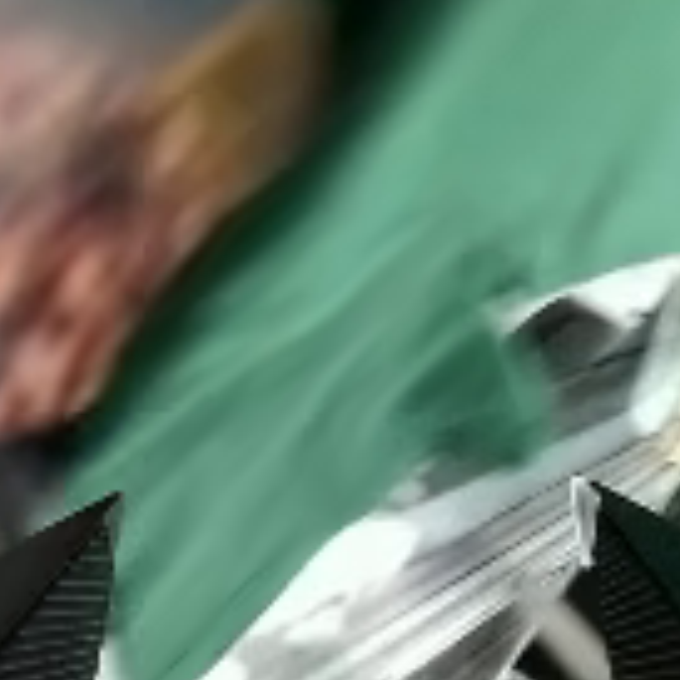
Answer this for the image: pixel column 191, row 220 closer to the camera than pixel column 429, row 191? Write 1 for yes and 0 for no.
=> 1
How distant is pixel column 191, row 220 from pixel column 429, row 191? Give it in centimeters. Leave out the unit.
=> 7.8
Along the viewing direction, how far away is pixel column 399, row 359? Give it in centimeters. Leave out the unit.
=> 37.4
